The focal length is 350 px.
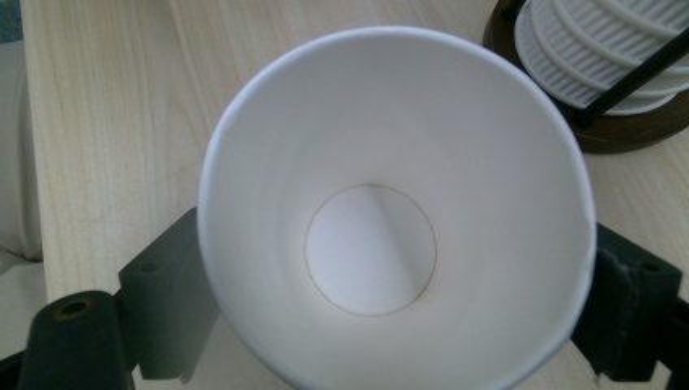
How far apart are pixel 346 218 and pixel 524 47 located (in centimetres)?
11.4

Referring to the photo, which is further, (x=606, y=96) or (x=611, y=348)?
(x=606, y=96)

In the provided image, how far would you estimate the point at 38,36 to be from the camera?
0.636 feet

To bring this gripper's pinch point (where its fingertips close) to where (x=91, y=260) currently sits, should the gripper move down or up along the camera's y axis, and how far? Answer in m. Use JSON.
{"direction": "down", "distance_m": 0.023}

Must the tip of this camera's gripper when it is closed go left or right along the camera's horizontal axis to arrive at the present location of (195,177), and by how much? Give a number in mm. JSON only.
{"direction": "left", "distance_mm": 79}

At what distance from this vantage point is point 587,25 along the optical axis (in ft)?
0.426

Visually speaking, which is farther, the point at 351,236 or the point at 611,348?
the point at 351,236

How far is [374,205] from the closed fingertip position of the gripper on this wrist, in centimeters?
4.4

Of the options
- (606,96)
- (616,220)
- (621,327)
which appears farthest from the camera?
(616,220)

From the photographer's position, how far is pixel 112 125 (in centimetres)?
17.6

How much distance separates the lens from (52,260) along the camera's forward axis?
157mm

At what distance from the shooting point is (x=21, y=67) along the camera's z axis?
0.283 m

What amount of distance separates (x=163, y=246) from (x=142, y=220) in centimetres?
11.0

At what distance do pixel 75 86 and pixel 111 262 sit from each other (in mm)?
97

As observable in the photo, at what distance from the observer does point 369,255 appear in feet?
0.495

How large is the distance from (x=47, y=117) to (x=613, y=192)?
0.913 feet

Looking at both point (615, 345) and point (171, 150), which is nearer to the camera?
point (615, 345)

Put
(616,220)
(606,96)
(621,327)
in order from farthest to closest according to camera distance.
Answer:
(616,220), (606,96), (621,327)

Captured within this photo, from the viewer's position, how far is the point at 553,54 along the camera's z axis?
0.485 ft

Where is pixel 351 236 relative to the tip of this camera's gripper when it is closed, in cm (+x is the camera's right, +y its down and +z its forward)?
(-0.5, 1.2, 4.1)

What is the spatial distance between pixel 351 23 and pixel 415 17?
3.5 centimetres

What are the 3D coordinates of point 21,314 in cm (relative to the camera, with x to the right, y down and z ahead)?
(-21.6, 8.1, 23.5)

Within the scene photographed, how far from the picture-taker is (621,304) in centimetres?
6.2

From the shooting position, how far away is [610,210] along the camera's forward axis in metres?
0.160

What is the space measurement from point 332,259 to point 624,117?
0.144 m

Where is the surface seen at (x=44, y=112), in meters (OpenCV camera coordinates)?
(-0.153, -0.042, 0.179)

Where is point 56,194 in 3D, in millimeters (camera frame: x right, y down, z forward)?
(-136, 0, 166)
